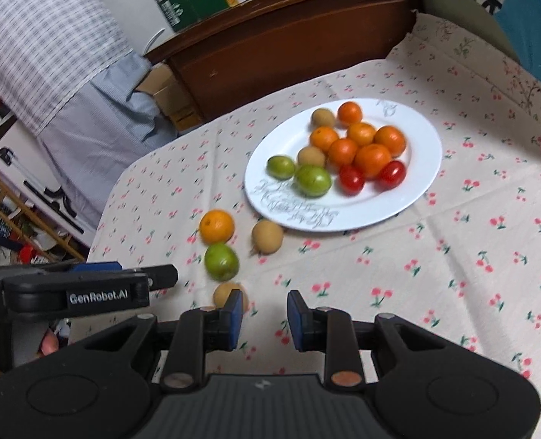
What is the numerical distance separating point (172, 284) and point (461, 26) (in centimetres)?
44.3

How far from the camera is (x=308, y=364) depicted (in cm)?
16.8

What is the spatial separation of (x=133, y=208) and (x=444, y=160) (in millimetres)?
406

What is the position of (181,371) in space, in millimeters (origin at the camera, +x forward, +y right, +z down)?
(58, -21, 36)

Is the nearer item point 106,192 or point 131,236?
point 131,236

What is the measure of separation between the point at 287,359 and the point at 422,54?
1.393ft

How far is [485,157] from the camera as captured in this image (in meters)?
0.213

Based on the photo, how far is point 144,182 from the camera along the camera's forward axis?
43.2 centimetres

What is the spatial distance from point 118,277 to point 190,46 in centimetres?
43.0

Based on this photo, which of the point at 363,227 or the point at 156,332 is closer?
the point at 156,332

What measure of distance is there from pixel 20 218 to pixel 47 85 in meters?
0.590

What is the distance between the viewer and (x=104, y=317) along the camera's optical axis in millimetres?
272

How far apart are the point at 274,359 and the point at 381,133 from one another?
0.698 ft

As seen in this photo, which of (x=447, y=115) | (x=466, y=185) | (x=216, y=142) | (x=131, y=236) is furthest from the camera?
(x=216, y=142)

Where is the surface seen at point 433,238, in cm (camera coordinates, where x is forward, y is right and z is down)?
(18.9, 12.3, 1.3)

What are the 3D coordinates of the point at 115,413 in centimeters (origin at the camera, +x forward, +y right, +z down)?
(3.9, -3.0, 3.7)

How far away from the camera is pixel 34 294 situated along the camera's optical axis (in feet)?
0.328

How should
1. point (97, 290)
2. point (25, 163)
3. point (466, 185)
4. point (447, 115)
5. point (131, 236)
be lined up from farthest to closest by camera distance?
point (25, 163) > point (131, 236) > point (447, 115) > point (466, 185) > point (97, 290)

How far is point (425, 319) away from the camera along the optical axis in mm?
156

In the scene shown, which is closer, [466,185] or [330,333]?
[330,333]

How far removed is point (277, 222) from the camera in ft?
0.795

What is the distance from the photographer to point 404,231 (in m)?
0.203

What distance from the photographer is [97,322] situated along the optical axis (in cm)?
27.0
